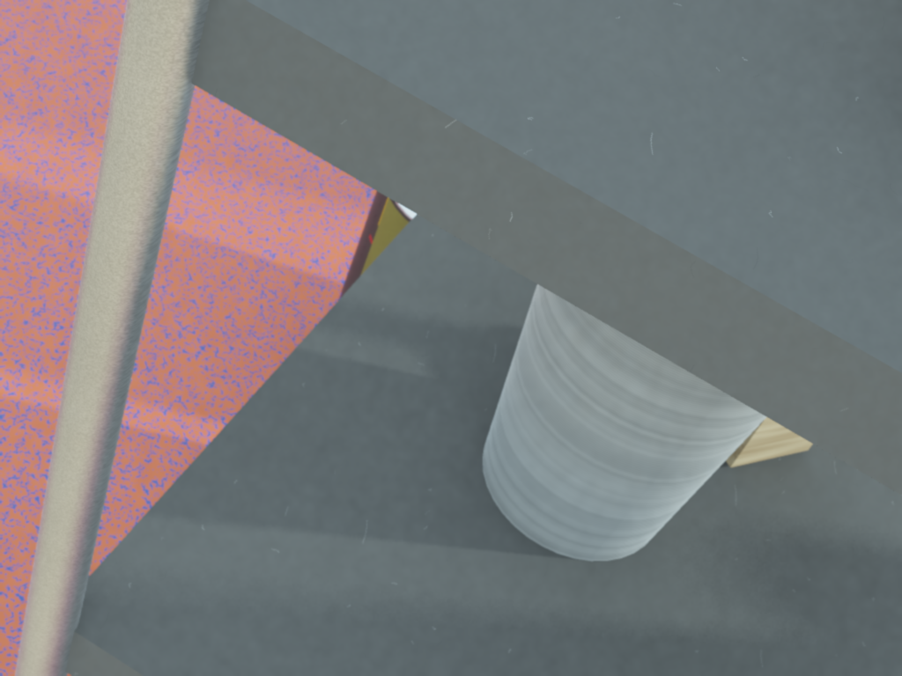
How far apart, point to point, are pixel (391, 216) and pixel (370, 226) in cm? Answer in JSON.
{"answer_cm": 2.1}

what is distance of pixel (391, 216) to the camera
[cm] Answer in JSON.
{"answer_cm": 55.4}

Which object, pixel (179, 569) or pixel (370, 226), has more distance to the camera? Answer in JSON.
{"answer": "pixel (370, 226)"}

